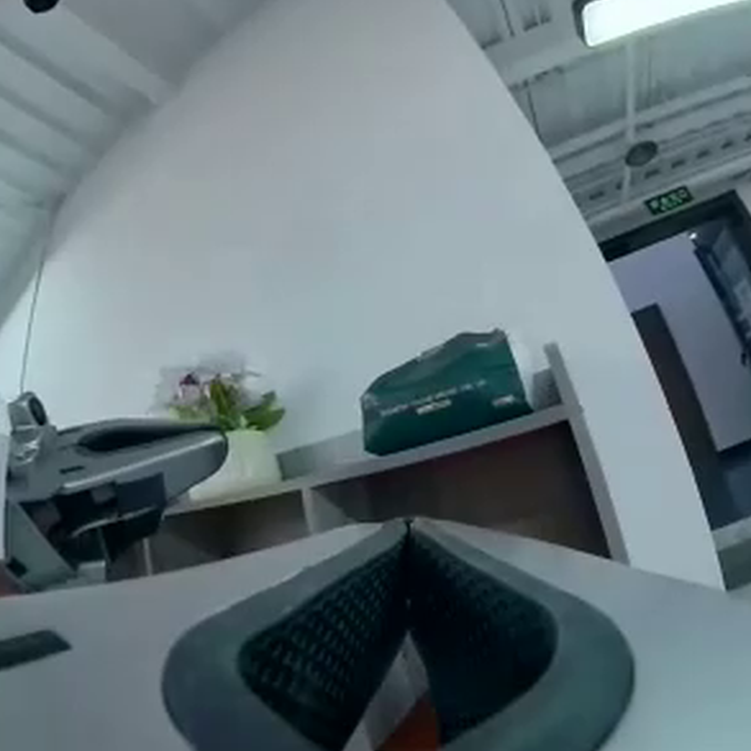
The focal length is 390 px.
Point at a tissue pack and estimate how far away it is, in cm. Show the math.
Pixel: (449, 390)
Endpoints: (362, 415), (516, 367)
Apparent size = √((516 - 362)² + (415 - 367)²) = 161 px
Real size ≈ 15.5 cm
Distance = focal length · real size / apparent size = 390 · 15.5 / 161 = 37.5 cm
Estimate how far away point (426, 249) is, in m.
0.527
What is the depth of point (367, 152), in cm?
62.9
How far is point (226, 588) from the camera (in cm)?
6.9
